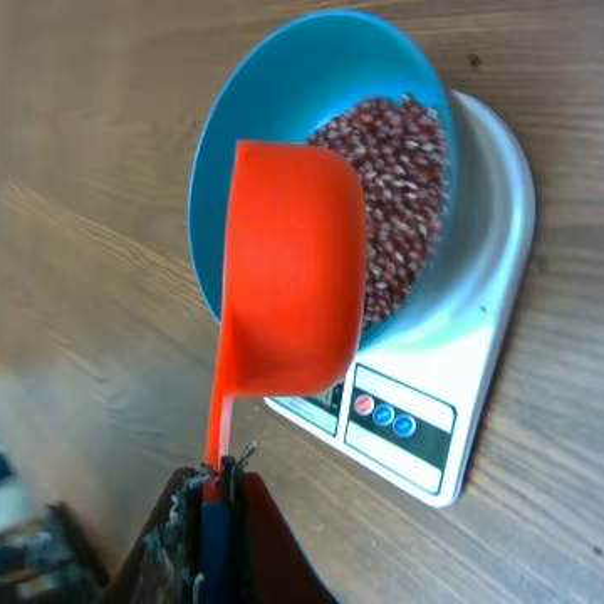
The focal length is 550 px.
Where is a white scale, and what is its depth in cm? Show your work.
Pixel: (395, 416)
Edge pixels: (355, 459), (530, 172)
Size in pixels = √((530 - 355)² + (459 - 172)²) = 336 px
Physical size ≈ 18.7 cm
Depth = focal length · physical size / size in pixels = 550 · 18.7 / 336 = 30.6 cm
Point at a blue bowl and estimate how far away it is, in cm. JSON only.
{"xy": [339, 57], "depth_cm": 27.4}
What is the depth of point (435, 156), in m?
0.260
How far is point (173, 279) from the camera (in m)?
0.516
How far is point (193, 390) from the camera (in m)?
0.489
